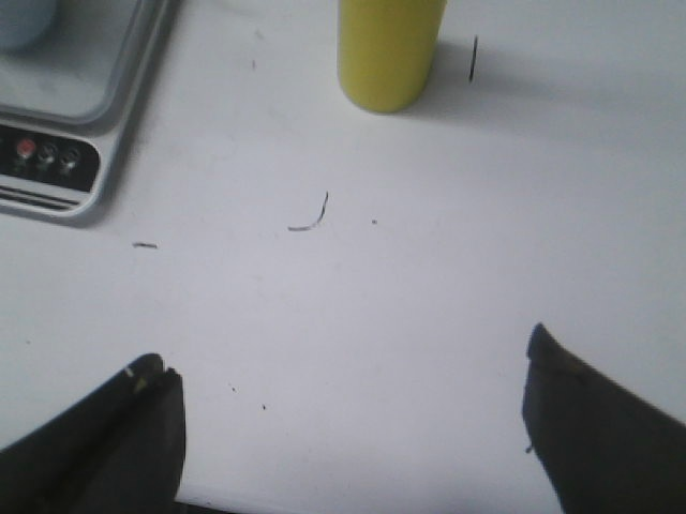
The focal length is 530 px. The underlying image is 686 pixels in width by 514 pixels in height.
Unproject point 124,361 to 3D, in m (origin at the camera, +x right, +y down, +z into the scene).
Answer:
(-0.128, 0.069, 0.316)

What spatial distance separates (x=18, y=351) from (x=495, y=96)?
352 mm

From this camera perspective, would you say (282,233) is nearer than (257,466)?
No

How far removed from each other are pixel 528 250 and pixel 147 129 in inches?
10.59

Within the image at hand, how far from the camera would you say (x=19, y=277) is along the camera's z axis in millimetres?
331

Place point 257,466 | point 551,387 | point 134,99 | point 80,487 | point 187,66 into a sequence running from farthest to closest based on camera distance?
point 187,66
point 134,99
point 257,466
point 551,387
point 80,487

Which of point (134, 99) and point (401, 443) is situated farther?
point (134, 99)

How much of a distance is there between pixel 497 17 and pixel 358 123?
5.49 inches

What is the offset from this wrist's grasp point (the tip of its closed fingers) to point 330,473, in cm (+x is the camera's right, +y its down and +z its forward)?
(-0.8, 9.5, 17.8)

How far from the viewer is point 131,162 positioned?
358mm

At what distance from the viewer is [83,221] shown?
0.345 m

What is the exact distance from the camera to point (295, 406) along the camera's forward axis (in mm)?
307

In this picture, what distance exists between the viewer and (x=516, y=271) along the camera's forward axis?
0.336m

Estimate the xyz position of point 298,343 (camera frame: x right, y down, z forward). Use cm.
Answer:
(-2.5, 6.0, 32.0)

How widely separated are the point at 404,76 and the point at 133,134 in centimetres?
18.7

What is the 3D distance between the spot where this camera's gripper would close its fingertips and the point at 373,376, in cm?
20.3

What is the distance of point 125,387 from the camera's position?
95mm

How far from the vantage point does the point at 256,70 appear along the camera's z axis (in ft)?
1.263

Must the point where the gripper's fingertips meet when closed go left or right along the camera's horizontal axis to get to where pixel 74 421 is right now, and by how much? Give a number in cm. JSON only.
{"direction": "left", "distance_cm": 4.5}

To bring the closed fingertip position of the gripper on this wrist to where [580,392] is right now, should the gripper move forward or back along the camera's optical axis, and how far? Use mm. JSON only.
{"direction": "back", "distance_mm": 26}

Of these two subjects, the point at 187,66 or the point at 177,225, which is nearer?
the point at 177,225

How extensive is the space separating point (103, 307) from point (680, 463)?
32.0 cm

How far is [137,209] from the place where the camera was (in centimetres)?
34.8

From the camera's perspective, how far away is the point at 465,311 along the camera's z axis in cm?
32.7

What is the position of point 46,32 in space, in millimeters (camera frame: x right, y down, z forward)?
(-192, -139, 349)

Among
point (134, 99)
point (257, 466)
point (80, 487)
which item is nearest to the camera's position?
point (80, 487)

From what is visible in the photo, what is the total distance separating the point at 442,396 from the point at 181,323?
0.532ft
